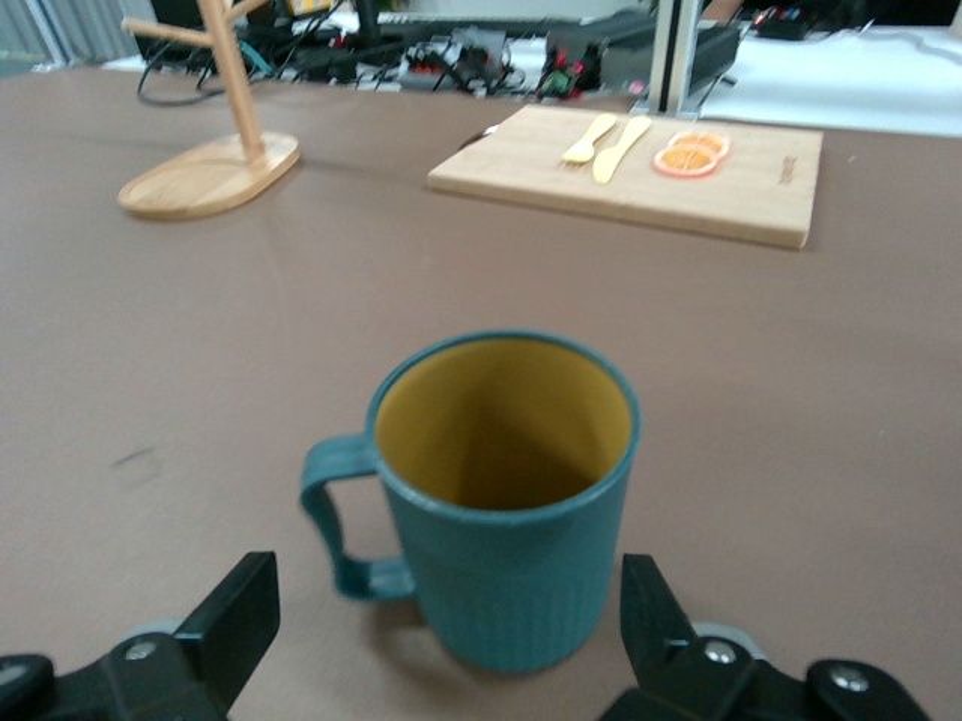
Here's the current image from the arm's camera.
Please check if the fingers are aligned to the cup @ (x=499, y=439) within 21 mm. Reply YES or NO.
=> NO.
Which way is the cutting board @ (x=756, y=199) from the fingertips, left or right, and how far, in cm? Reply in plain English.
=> Laterally, the cutting board @ (x=756, y=199) lies away from the gripper tips by 23.2 cm to the right.
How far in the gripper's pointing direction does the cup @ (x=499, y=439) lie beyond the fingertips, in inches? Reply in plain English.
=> Depth-wise, along the approach, the cup @ (x=499, y=439) lies in front of the fingers by 2.6 in.
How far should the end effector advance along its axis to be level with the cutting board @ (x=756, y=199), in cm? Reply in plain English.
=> Only counting the approach direction, the cutting board @ (x=756, y=199) is forward of the fingertip plane by 32.8 cm.
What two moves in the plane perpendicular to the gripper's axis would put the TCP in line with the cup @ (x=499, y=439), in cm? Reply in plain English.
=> In the gripper's own frame, pointing the fingers straight at the cup @ (x=499, y=439) calls for a shift of 1.6 cm to the right and 2.8 cm up.
